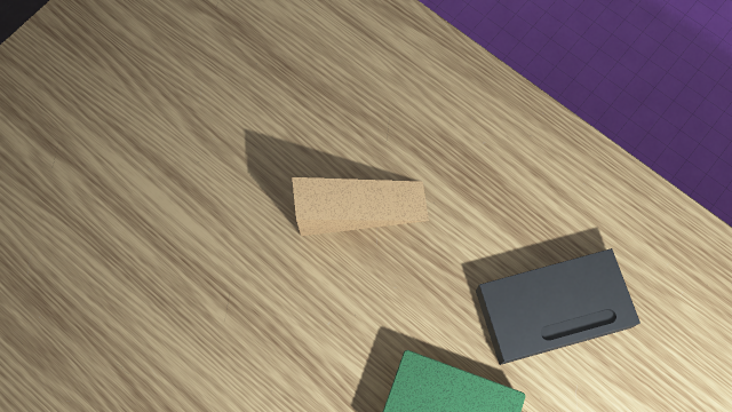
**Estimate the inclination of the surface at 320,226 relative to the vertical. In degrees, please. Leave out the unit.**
0

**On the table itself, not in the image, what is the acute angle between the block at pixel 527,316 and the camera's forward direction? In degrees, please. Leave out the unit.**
76

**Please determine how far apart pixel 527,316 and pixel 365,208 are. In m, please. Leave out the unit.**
0.180

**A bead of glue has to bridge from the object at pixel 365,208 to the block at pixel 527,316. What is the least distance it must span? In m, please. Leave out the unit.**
0.082

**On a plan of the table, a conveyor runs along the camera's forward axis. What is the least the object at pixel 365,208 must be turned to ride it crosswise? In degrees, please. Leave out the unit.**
7

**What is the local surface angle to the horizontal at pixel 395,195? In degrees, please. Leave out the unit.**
24

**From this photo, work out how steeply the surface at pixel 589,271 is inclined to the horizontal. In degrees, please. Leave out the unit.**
0

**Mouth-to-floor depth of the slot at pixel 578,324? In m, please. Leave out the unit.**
0.006

